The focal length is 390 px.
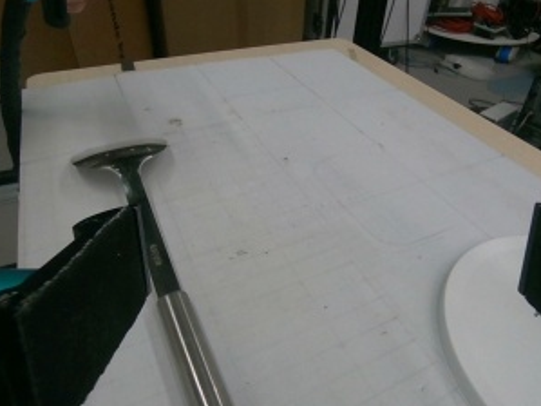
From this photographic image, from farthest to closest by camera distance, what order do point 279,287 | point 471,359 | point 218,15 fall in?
point 218,15 > point 279,287 > point 471,359

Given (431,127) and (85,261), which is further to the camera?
(431,127)

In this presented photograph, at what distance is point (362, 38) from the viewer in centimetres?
152.4

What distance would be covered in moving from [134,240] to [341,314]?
0.23 metres

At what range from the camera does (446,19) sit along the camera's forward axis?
2692mm

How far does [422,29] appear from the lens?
254.6cm

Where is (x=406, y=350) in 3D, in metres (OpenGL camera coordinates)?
(0.092, -0.100, -0.260)

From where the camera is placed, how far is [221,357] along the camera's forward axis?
0.26 meters

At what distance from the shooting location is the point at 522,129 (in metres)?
1.58

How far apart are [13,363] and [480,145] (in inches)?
20.34

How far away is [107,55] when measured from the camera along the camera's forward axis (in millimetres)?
1488

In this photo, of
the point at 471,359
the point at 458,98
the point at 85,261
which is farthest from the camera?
the point at 458,98

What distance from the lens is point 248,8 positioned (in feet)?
6.25

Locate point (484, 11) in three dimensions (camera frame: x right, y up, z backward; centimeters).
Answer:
(150.5, 134.6, -267.0)

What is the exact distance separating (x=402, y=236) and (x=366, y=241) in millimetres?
35

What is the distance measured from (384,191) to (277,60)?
0.37 metres

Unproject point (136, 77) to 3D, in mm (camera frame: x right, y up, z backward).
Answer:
(-200, 189, -600)

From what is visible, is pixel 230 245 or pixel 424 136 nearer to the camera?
pixel 230 245

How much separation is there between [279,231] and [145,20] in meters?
1.72

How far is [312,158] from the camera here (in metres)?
0.44

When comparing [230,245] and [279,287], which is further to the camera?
[230,245]

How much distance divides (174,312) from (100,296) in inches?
8.48

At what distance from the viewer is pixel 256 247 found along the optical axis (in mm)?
333
